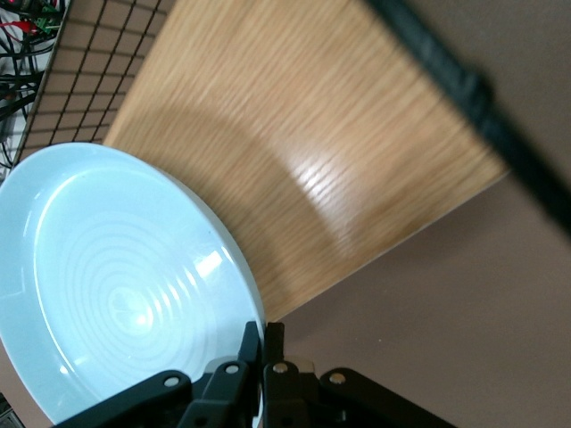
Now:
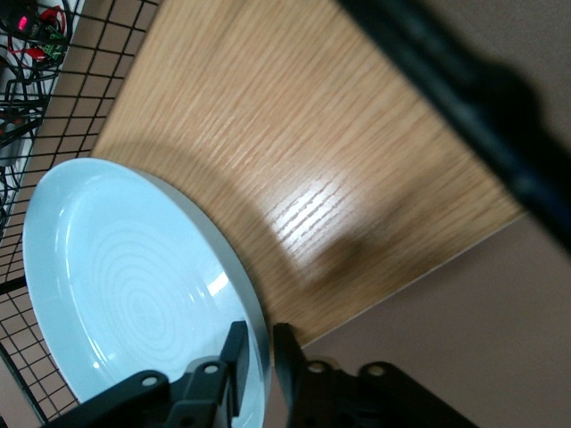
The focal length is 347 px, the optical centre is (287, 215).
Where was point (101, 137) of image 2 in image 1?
[120, 112]
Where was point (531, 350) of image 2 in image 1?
[505, 309]
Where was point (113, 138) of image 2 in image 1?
[133, 113]
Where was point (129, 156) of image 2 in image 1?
[149, 130]
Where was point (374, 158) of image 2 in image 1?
[376, 131]
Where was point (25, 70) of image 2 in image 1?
[15, 44]
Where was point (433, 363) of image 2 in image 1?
[419, 324]
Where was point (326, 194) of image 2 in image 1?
[333, 164]
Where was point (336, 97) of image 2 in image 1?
[345, 78]
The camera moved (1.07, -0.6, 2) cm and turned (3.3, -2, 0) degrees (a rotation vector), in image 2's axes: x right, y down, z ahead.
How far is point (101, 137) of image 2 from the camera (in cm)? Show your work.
Same point in image 1: (120, 112)
Lens distortion: small
Corrected for the turn = (120, 112) rotated by (-3.3, 2, 0) degrees = (137, 135)
Disparity in x = 137 - 101 = 36 px
Pixels from centre = 137 - 287 = -150 px
Depth = (focal length · move right - pixels from centre · move ahead) / disparity = (347 · 1.07 - (-150) · 2) / 36 = (371.29 - (-300)) / 36 = 671.29 / 36 = 18.6 cm
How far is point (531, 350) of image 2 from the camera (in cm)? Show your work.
Same point in image 1: (505, 309)
Lens distortion: small
Corrected for the turn = (505, 309) rotated by (-3.3, 2, 0) degrees = (526, 333)
Disparity in y = 333 - 350 = -17 px
Pixels from centre = 333 - 215 = 118 px
Depth = (focal length · move down - pixels from centre · move ahead) / disparity = (347 · (-0.6) - 118 · 2) / (-17) = (-208.2 - 236) / (-17) = -444.2 / (-17) = 26.1 cm
